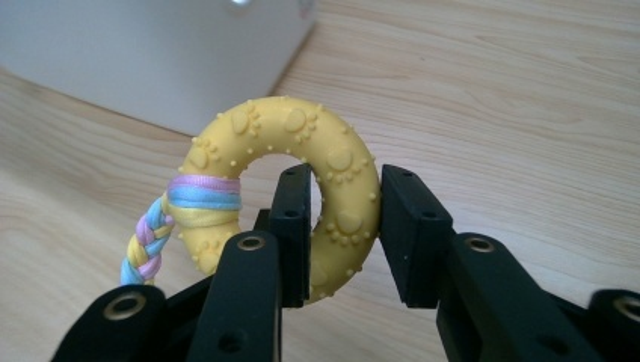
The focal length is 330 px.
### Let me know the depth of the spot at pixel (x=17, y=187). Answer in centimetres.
The depth is 24.3 centimetres.

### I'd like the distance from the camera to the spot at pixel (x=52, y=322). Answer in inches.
The depth is 7.7 inches.

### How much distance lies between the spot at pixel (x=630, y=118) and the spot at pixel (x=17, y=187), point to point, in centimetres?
I'd say 43.8 centimetres.

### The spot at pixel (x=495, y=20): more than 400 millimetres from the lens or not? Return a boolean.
False

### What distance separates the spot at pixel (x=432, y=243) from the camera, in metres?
Close to 0.075 metres.

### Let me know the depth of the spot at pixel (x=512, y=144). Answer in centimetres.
It's 22.0 centimetres away.

